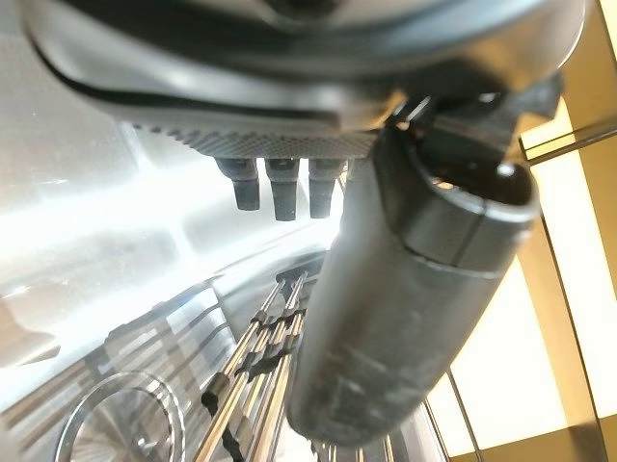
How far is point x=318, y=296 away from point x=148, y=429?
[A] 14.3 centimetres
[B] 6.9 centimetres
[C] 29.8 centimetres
[C]
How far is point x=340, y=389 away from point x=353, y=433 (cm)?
1.5 centimetres
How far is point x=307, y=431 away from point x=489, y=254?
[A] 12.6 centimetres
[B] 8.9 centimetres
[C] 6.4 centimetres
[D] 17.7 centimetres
[C]
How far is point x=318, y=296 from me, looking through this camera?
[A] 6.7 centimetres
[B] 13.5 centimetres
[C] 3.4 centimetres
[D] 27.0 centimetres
[A]
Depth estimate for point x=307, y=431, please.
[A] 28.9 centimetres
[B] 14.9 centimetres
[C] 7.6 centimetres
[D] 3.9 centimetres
[C]
